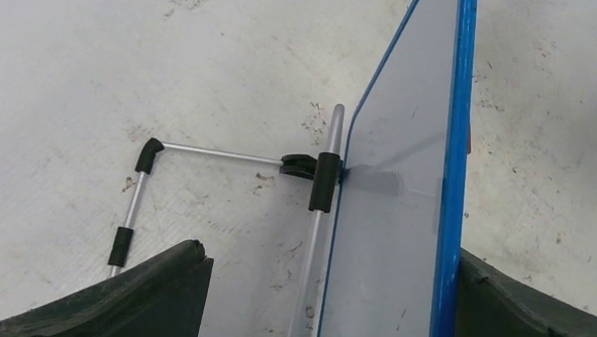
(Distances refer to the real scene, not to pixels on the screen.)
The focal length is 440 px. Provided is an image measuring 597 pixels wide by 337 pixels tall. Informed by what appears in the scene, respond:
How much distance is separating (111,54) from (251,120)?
11.1 cm

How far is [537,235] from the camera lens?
0.400m

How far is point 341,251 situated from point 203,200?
0.111 metres

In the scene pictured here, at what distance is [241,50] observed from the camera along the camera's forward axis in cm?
37.1

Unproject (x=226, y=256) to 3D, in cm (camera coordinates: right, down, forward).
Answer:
(-5.2, 6.5, 32.1)

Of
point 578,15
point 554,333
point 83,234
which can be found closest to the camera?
point 554,333

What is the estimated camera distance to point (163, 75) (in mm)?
347

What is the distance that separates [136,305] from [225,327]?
224 mm

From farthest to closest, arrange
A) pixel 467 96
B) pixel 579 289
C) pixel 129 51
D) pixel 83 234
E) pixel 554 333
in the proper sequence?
pixel 579 289 > pixel 129 51 > pixel 83 234 > pixel 467 96 > pixel 554 333

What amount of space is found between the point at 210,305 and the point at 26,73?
205mm

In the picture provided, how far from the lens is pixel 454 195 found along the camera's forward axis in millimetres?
122

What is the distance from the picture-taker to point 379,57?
1.334 feet

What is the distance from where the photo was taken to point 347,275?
0.818 ft

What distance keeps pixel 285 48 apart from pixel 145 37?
110 mm

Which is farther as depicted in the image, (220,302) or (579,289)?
(579,289)

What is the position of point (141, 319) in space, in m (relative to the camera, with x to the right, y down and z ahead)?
(-0.036, 0.035, 0.100)

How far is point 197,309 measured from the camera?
0.450 ft

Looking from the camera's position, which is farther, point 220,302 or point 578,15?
point 578,15

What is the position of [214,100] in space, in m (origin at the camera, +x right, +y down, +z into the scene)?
(-0.064, -0.052, 0.352)

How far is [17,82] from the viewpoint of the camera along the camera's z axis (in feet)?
1.045

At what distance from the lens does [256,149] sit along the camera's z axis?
0.350m

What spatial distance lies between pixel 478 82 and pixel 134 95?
31.6cm

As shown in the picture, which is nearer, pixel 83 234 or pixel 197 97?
pixel 83 234
